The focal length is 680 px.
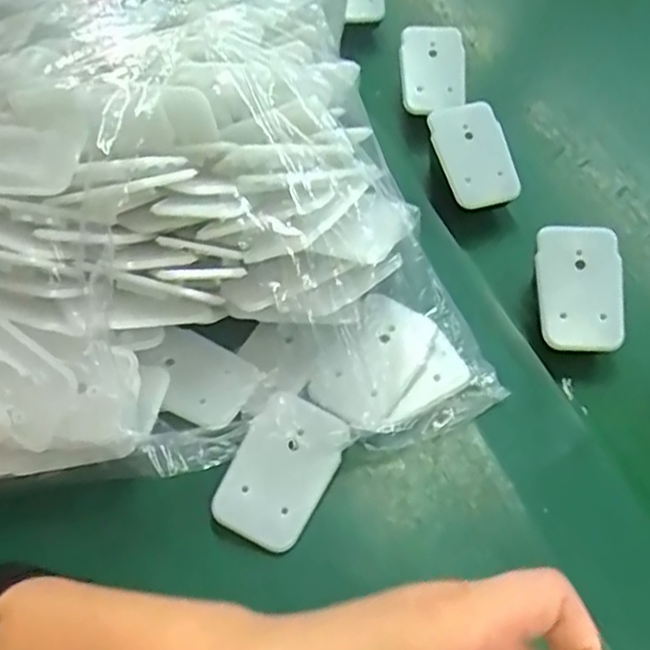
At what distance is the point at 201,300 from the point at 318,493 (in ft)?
0.350

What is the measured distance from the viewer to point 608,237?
1.177ft

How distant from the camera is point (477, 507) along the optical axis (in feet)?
1.043

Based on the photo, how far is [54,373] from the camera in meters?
0.299

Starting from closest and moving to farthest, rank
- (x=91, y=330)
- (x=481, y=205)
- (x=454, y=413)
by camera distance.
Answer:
1. (x=91, y=330)
2. (x=454, y=413)
3. (x=481, y=205)

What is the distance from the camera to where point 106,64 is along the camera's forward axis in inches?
12.43

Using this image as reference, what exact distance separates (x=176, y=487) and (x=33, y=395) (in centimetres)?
7.5

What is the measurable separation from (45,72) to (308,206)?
13.0 cm

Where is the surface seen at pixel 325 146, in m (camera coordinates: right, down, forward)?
(0.000, -0.087, 0.331)

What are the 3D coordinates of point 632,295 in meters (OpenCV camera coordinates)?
(0.176, -0.017, 0.389)

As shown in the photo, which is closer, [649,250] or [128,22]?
[128,22]

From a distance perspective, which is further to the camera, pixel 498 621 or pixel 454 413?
pixel 454 413

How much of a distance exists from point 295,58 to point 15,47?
0.136 meters

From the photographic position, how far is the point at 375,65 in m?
0.490

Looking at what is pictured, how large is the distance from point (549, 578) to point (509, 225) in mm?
248

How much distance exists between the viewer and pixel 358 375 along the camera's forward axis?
336 millimetres

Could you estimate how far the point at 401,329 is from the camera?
0.349m

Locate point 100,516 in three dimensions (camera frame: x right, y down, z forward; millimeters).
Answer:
(-104, 88, 314)

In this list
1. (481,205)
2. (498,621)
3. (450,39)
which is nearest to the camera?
(498,621)

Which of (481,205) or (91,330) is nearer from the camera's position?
(91,330)

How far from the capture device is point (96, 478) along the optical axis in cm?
30.7

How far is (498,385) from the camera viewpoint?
1.121 feet

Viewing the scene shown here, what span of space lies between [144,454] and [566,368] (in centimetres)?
22.3
